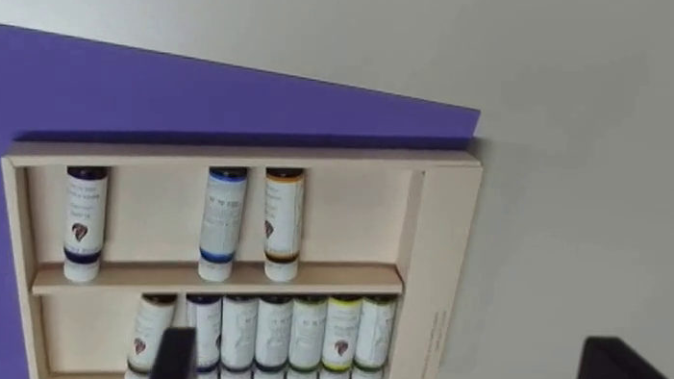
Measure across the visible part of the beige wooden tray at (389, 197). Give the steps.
Actual size ≈ 28.5 cm
Opposite edges: (15, 270), (459, 277)
Apparent size = √((459 - 15)² + (277 - 270)²) = 444 px
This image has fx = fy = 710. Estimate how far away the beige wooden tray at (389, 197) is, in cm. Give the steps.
Depth = focal length · actual size / apparent size = 710 · 28.5 / 444 = 45.6 cm
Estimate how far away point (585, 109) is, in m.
0.453
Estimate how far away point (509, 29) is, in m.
0.421
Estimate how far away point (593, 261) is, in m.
0.515
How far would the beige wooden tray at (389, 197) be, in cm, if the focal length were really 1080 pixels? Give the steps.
Depth = focal length · actual size / apparent size = 1080 · 28.5 / 444 = 69.3 cm
